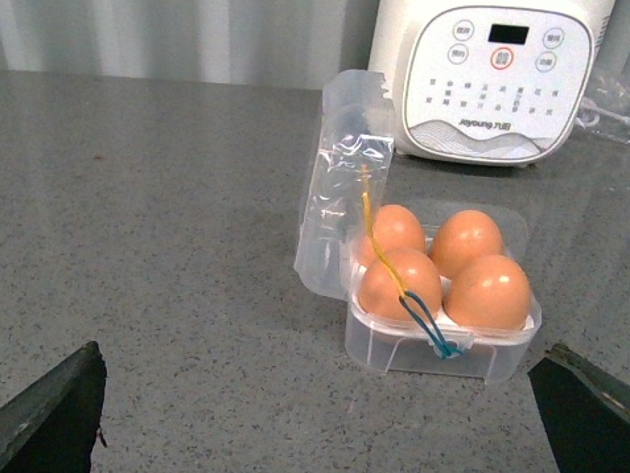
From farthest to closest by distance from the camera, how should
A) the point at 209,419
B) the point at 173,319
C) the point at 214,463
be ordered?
1. the point at 173,319
2. the point at 209,419
3. the point at 214,463

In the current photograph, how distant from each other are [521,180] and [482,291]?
0.311 m

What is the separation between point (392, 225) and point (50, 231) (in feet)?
0.829

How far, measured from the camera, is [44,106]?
2.048 ft

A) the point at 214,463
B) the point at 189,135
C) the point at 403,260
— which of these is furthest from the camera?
the point at 189,135

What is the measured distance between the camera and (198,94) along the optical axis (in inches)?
28.15

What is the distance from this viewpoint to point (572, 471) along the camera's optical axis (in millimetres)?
93

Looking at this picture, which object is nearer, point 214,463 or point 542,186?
point 214,463

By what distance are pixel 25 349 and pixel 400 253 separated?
0.698 feet

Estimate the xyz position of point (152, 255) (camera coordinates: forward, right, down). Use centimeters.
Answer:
(36.8, -11.6, 1.4)

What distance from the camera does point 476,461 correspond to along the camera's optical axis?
249 mm

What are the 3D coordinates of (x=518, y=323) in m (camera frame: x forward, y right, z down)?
(0.279, 0.104, 0.045)

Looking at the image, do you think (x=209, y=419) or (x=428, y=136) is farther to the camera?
(x=428, y=136)

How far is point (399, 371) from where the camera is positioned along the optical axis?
0.294m

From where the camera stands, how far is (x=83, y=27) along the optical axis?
2.389 ft

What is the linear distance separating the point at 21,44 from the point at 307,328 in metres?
0.683

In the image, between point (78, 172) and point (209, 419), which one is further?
point (78, 172)

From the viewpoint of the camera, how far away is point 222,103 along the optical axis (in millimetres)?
688

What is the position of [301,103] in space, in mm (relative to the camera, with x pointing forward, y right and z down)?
(717, -19, -178)

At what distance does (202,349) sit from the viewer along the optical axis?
11.47 inches

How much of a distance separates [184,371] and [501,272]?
17.4 cm

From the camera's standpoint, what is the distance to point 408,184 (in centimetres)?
51.4

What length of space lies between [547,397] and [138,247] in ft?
1.064
